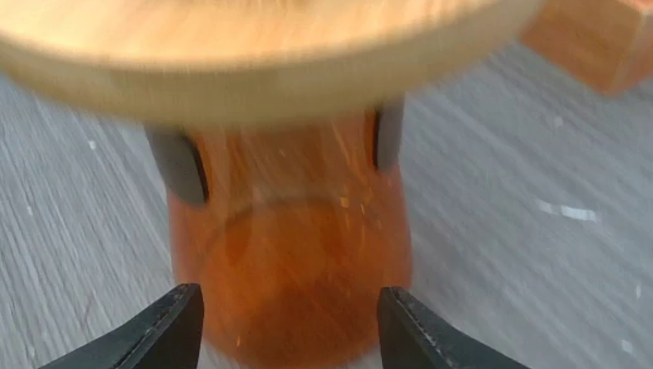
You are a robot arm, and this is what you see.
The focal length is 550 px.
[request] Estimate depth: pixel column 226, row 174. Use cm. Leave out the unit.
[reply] 13.1
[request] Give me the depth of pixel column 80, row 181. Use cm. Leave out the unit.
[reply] 24.9
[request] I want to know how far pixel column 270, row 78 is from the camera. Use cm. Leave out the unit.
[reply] 7.2
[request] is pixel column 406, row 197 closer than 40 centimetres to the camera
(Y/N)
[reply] Y
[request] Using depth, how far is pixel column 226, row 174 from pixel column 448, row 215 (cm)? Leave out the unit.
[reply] 12.6
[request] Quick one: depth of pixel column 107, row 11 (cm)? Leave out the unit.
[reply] 7.8
